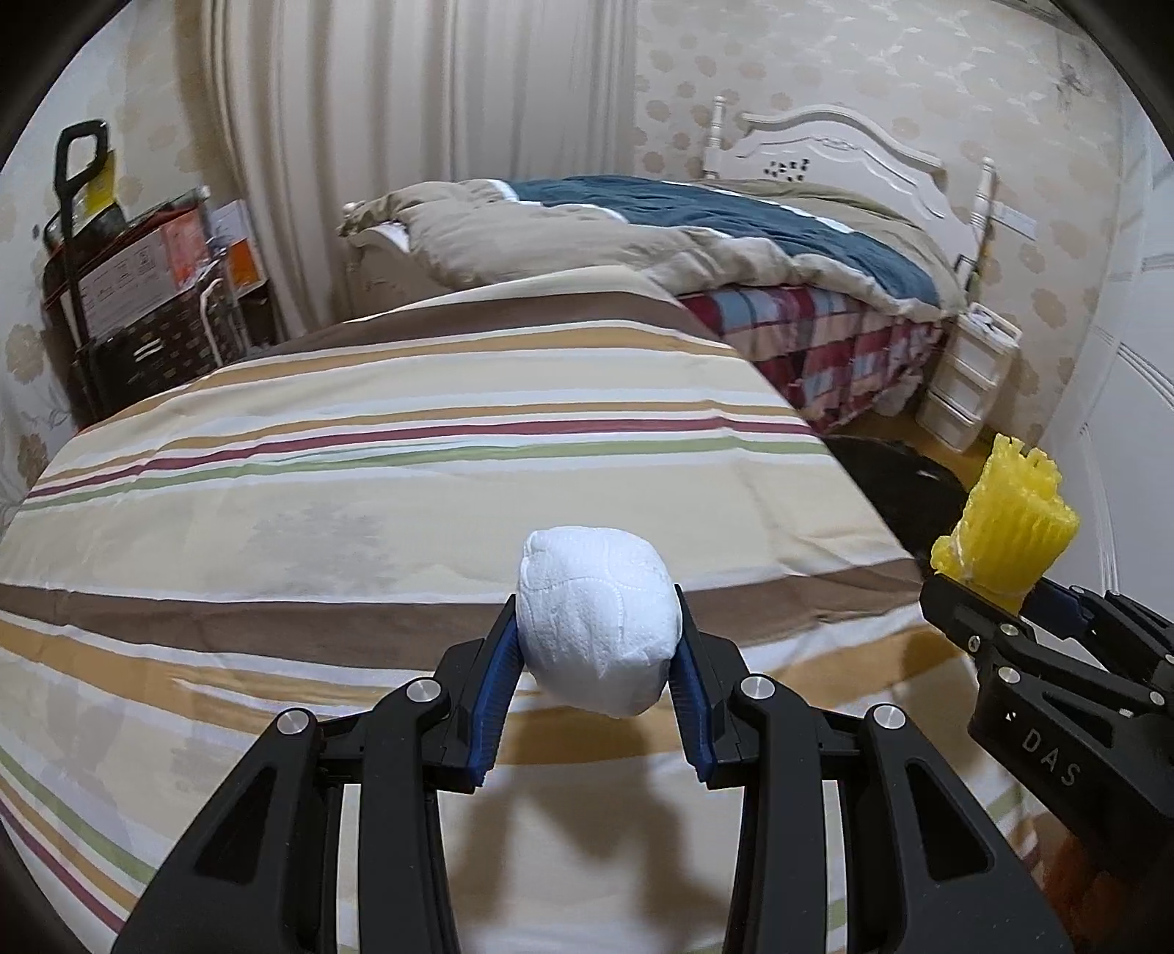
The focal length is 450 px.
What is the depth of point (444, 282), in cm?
54.5
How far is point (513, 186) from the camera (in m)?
0.975
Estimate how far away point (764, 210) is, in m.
1.206
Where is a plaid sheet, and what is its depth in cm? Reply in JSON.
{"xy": [829, 352], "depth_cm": 76.6}
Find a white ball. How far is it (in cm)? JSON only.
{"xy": [596, 597], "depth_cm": 9.5}
